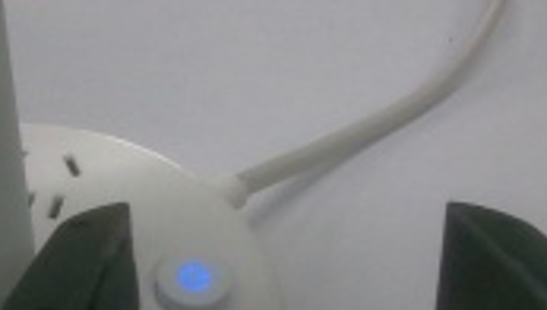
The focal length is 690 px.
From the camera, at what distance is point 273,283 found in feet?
0.459

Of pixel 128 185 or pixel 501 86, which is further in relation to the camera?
pixel 501 86

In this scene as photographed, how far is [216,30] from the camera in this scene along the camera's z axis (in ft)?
0.894

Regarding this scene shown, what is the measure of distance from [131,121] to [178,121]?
15mm

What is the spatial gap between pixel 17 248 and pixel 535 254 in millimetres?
78

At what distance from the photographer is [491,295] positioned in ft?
0.277

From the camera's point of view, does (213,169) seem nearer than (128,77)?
Yes

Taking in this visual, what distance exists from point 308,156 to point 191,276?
3.16 inches

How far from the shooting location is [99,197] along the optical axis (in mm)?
151

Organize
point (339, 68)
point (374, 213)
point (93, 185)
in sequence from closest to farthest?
point (93, 185)
point (374, 213)
point (339, 68)

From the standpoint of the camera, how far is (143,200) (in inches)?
5.98

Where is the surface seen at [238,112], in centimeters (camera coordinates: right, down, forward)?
(-1.2, -1.4, 23.2)

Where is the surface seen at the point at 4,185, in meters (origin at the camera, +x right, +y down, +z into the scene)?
(-0.041, 0.005, 0.102)

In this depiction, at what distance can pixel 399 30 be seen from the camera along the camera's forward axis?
29.1 cm

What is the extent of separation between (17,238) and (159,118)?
4.64 inches

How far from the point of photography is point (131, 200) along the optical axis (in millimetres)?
151

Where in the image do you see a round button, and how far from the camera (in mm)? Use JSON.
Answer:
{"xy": [194, 279], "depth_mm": 134}

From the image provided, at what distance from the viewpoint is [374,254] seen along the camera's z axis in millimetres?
190
